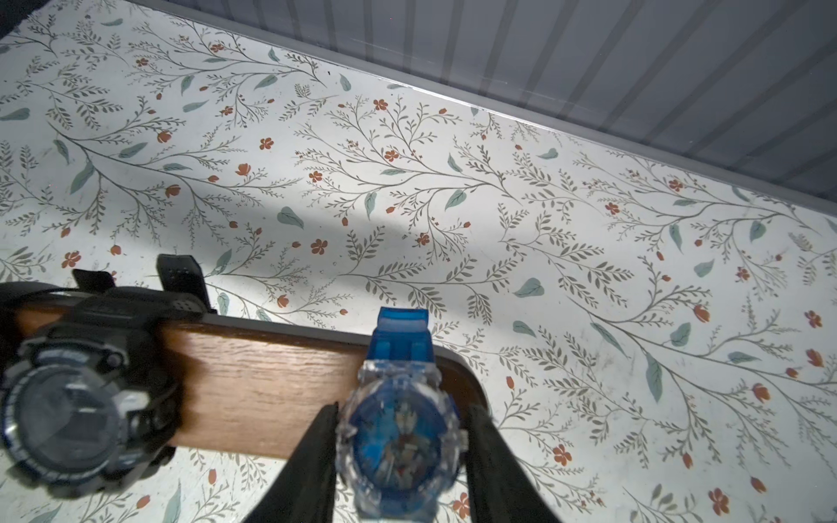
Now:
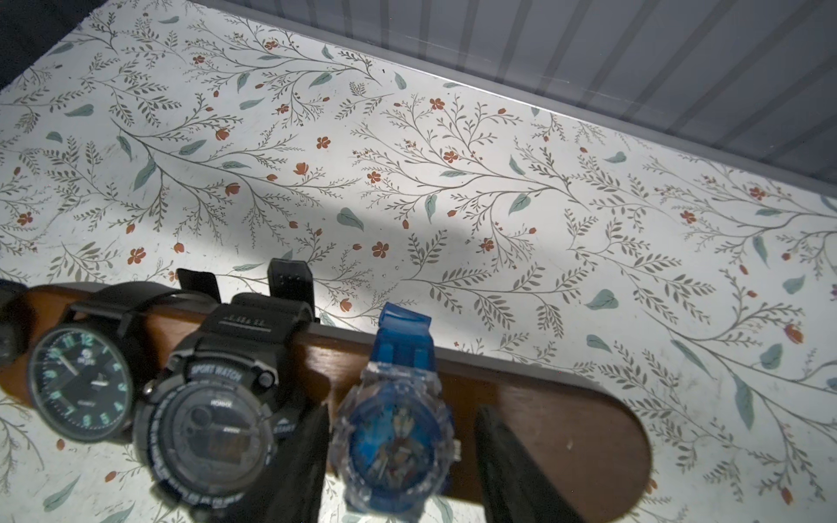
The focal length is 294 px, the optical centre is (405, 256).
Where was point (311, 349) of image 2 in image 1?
[173, 333]
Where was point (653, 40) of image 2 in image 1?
[576, 44]
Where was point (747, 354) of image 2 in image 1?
[659, 333]
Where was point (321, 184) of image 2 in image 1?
[263, 184]
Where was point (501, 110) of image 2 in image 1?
[442, 110]
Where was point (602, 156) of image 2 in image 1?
[536, 153]
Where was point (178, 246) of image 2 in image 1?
[115, 248]
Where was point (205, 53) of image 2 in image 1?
[148, 56]
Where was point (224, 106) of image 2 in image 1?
[167, 108]
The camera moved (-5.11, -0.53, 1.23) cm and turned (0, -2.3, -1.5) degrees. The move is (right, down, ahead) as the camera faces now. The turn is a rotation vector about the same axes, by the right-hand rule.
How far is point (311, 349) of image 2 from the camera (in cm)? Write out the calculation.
In image 1: (173, 333)
Lens distortion: small
Without the rotation = (173, 333) rotated by (0, 2.3, 1.5) degrees = (190, 325)
Shift in x = 190 - 311 = -121 px
Pixels from centre = 190 - 405 = -215 px
Depth = (focal length · move right - pixels from centre · move ahead) / shift = (294 · (-5.11) - (-215) · 1.23) / (-121) = (-1502.34 - (-264.45)) / (-121) = -1237.89 / (-121) = 10.2 cm
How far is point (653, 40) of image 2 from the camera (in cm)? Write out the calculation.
In image 1: (576, 44)
Lens distortion: small, but non-square pixels can throw off triangulation
Depth by eye ≈ 30.9 cm
